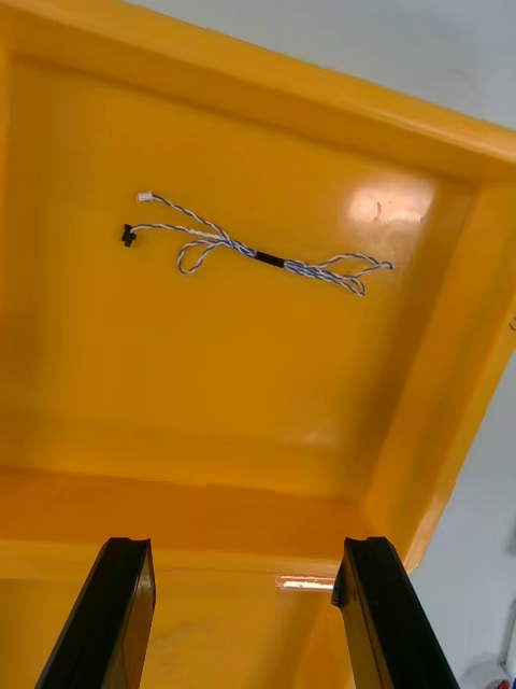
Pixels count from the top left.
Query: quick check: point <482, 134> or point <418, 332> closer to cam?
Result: point <482, 134>
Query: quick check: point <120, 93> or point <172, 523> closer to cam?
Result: point <120, 93>
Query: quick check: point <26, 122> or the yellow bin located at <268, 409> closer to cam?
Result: point <26, 122>
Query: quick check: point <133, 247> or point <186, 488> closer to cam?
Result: point <133, 247>
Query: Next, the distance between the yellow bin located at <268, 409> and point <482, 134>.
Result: ~8.7 inches
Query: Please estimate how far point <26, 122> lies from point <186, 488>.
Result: ~10.6 inches
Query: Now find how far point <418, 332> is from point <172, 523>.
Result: ~9.1 inches
